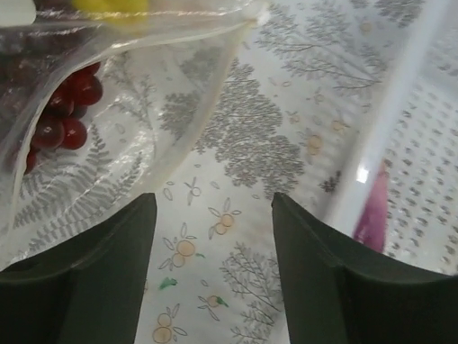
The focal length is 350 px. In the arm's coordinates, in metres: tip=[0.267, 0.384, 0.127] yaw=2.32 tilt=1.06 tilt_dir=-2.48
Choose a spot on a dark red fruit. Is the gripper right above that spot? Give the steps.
Dark red fruit: at (86, 91)
Spot straight below the gripper: (190, 209)
Error right in the image ≈ -0.068 m
Error up in the image ≈ 0.069 m
Image right, in the arm's axes = (cos(yaw), sin(yaw)) = (cos(2.32), sin(2.32)) = (-0.681, 0.732)
Image up, in the arm's axes = (-sin(yaw), cos(yaw)) = (-0.732, -0.681)
Move = error right * image right + error up * image up = -0.068 * (-0.681, 0.732) + 0.069 * (-0.732, -0.681) = (-0.004, -0.097) m
Goal = tip + move = (0.267, 0.384) + (-0.004, -0.097) = (0.263, 0.287) m
Length of the move = sqrt((-0.004)^2 + (-0.097)^2) = 0.097 m
Lined up (within 0.02 m)? 0.097 >= 0.02, so no
